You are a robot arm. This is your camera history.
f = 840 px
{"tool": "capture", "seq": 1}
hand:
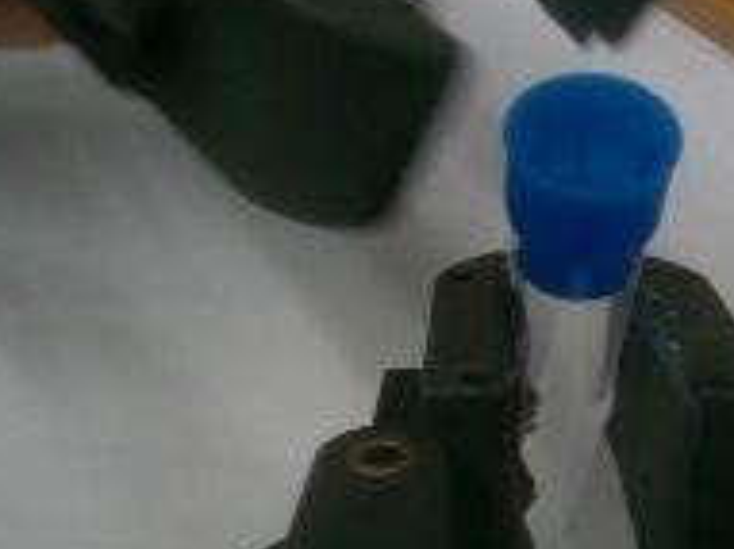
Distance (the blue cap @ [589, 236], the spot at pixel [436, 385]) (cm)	2.0
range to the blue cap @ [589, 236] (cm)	6.6
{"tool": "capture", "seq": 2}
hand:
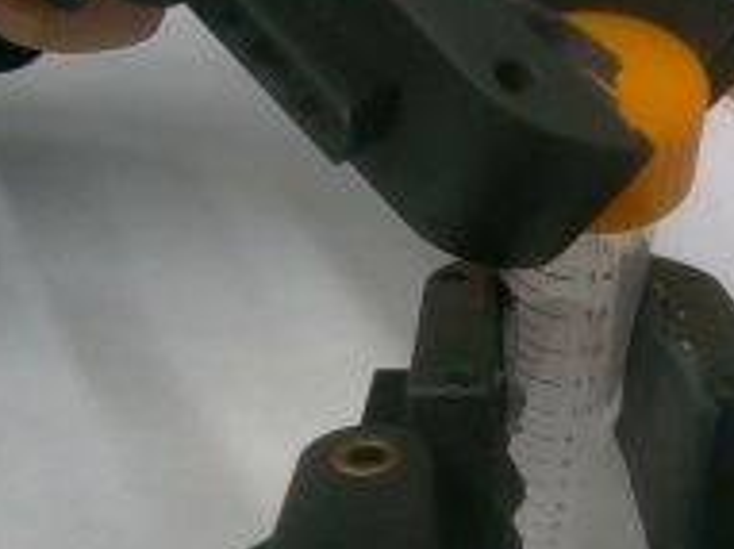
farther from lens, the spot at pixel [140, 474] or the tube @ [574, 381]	spot at pixel [140, 474]
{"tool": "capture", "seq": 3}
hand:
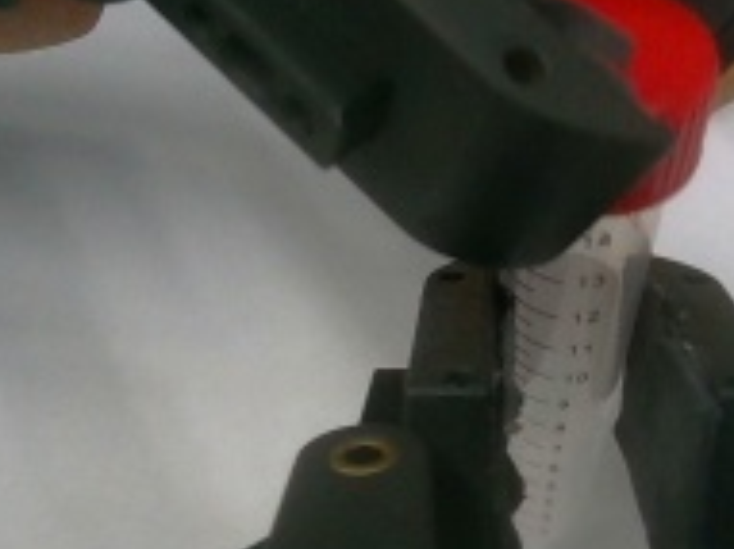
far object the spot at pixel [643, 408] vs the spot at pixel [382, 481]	spot at pixel [643, 408]
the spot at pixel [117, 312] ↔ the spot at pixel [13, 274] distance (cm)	3.5
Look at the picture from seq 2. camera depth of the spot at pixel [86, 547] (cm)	21.2
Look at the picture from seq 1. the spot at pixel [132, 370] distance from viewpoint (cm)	22.7
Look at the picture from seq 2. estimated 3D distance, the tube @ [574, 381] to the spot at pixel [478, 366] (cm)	2.0
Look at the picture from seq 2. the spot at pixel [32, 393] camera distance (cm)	24.3
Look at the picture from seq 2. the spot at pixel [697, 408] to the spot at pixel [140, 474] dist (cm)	17.9
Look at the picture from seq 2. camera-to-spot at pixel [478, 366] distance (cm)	7.7
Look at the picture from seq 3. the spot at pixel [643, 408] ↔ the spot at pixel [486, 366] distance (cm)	2.3
